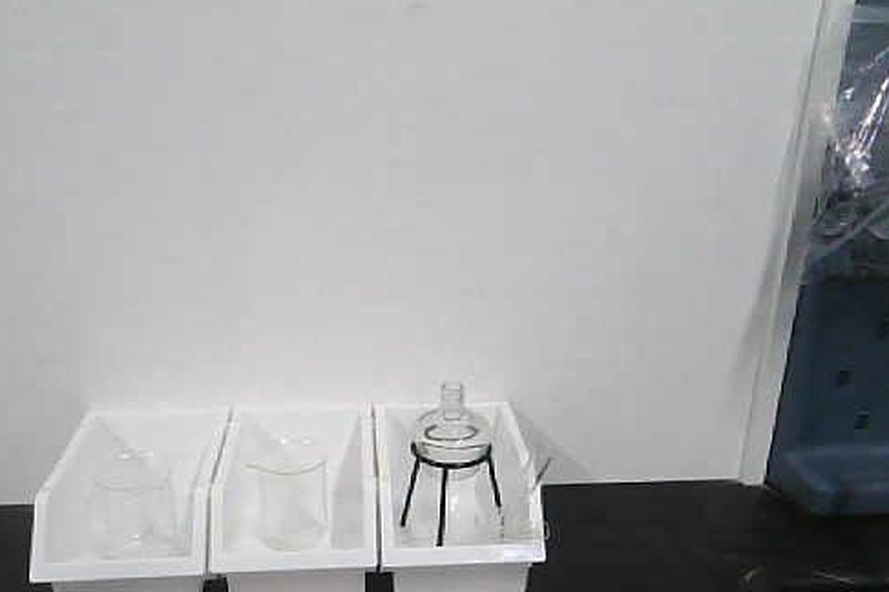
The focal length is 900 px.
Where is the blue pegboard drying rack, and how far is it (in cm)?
(851, 441), 105.7 cm
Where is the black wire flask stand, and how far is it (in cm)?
(442, 494), 103.2 cm
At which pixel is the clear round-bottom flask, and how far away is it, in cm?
(449, 443), 90.2 cm
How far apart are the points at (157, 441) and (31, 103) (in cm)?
36.4
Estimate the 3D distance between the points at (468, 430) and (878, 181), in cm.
46.7
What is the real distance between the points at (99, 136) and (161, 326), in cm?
19.8
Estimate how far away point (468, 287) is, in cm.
97.2
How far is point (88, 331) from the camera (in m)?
0.963
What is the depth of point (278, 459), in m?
1.015
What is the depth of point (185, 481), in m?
1.020
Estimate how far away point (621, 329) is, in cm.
99.8
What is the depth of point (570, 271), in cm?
96.8
